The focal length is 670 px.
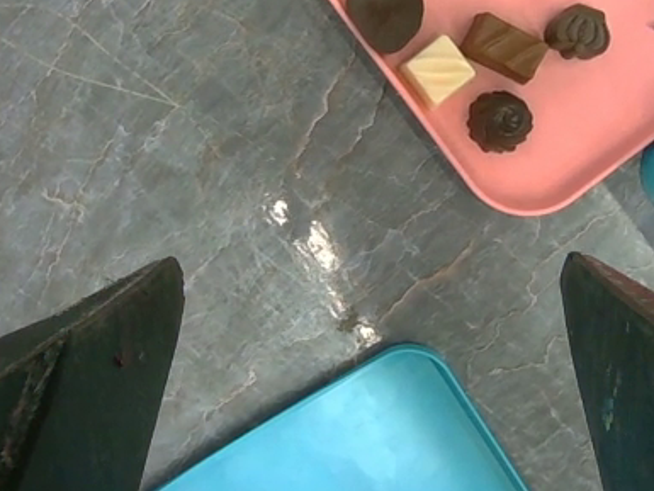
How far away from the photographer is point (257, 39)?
30.7cm

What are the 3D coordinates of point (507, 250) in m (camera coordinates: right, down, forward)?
(0.087, 0.002, 0.317)

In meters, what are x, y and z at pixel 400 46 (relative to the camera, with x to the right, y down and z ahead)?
(0.032, -0.087, 0.283)

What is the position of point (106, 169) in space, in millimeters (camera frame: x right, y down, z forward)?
(-104, -37, 322)

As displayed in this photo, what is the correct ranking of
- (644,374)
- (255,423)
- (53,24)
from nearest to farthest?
1. (644,374)
2. (53,24)
3. (255,423)

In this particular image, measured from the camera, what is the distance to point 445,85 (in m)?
0.287

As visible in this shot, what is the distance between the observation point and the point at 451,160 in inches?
11.67

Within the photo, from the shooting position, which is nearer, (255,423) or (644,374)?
(644,374)

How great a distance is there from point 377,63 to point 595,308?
193 mm

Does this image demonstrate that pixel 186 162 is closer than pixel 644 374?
No

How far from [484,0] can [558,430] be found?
0.696 feet

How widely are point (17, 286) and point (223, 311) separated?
0.100 metres

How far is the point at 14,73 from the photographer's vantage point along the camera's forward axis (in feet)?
1.038

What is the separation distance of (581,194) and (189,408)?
0.714 ft

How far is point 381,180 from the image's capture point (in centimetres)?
31.5

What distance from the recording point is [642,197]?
309 millimetres

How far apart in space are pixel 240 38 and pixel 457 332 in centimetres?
17.4

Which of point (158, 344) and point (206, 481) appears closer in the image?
point (158, 344)

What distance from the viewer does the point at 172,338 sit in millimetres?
147

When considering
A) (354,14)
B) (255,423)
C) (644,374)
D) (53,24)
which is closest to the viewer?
(644,374)

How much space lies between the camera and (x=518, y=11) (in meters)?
0.294

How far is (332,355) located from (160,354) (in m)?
0.198

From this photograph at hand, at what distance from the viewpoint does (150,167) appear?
0.320 meters
